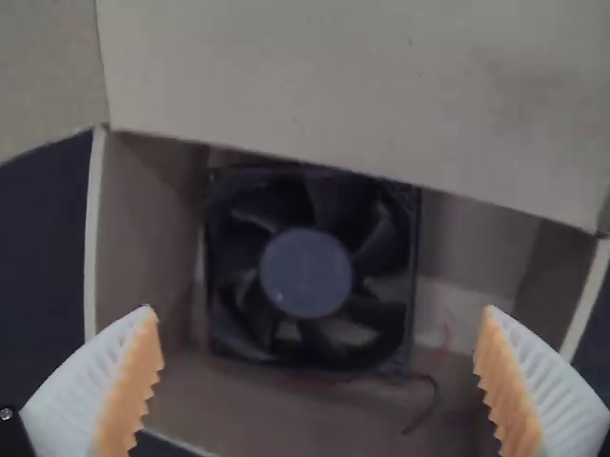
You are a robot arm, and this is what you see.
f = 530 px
dist the lid at <362, 86> to the black cooling fan at <307, 271> - 10.9 centimeters
the lid at <362, 86> camera distance - 13.6 centimeters
the black cooling fan at <307, 271> distance from lens - 22.9 centimeters
the spot at pixel <351, 217> distance to camera - 22.3 centimeters
the spot at pixel <269, 370> depth - 27.3 centimeters
depth of the spot at pixel <171, 34> - 14.2 centimeters
foreground pick, the spot at pixel <103, 353> vs the spot at pixel <38, 109> - The spot at pixel <103, 353>
